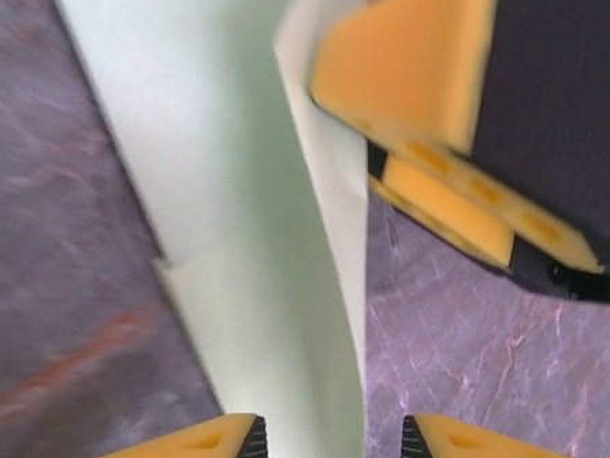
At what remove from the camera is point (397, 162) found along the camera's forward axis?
14.1 cm

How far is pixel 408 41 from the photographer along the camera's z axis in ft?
0.299

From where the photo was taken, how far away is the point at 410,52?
9.0cm

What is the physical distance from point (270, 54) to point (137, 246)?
0.056 metres

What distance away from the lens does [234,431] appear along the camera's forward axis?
0.267ft

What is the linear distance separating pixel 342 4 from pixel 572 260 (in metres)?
0.071

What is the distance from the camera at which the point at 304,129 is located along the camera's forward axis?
4.34 inches

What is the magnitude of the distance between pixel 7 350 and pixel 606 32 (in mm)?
110

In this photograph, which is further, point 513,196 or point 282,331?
point 282,331

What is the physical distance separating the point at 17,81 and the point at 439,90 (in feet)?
0.238

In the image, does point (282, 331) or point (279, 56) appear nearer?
point (279, 56)

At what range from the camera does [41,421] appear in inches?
3.74

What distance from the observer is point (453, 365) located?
18.2cm

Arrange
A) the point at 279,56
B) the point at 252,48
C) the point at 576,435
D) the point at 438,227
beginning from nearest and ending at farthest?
the point at 279,56
the point at 252,48
the point at 438,227
the point at 576,435

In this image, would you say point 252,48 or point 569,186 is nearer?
point 569,186

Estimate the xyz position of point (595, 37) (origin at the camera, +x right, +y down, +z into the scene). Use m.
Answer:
(0.045, -0.029, 0.081)

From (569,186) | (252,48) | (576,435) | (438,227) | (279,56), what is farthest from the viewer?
(576,435)

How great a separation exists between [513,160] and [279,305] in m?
0.068

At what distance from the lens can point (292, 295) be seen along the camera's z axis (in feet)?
0.433

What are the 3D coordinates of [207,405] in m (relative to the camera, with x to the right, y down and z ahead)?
(-0.021, 0.038, 0.117)

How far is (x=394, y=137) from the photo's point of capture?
9.7 centimetres

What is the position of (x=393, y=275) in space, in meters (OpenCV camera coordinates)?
(0.027, 0.014, 0.163)
